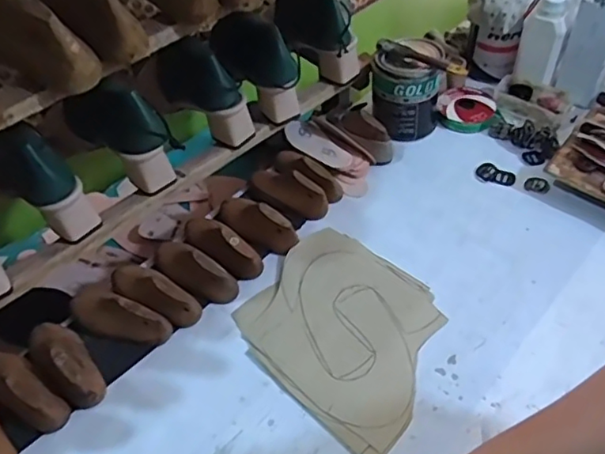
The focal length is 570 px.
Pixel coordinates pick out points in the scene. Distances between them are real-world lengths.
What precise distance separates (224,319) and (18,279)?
0.238 meters

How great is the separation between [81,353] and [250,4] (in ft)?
1.468

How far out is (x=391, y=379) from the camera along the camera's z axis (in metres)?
0.659

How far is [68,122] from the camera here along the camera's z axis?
2.471 ft

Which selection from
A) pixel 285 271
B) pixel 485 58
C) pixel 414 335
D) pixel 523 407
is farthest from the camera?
pixel 485 58

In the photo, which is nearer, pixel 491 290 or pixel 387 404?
pixel 387 404

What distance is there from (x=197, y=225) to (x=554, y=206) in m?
0.526

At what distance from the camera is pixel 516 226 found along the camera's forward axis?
0.799 metres

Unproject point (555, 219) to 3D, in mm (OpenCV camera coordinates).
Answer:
(373, -11, 801)

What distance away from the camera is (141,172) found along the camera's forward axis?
2.387 feet

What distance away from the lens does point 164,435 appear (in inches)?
25.64

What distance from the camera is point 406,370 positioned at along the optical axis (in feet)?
2.178

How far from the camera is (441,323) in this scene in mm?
708

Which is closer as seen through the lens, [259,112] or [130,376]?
[130,376]

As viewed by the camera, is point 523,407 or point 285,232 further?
point 285,232

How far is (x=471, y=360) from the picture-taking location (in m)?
0.670

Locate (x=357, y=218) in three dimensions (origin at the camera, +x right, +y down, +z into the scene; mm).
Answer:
(81, -12, 826)

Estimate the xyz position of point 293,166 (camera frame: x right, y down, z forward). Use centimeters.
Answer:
(-1.2, -8.8, 84.6)

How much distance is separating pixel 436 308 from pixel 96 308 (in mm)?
422

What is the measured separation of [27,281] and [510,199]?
25.73 inches

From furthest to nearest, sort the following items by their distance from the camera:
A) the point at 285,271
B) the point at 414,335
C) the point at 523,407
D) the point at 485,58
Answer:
the point at 485,58, the point at 285,271, the point at 414,335, the point at 523,407

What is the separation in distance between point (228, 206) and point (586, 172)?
524 mm

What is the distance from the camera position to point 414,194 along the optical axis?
85.4cm
